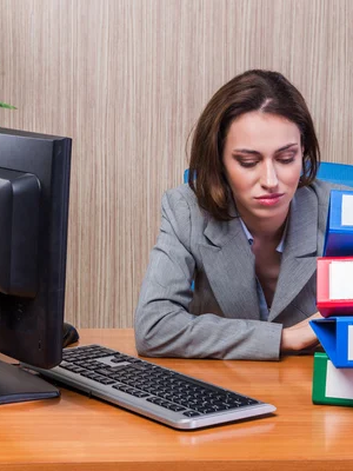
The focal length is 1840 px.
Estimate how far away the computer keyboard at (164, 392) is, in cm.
266.1
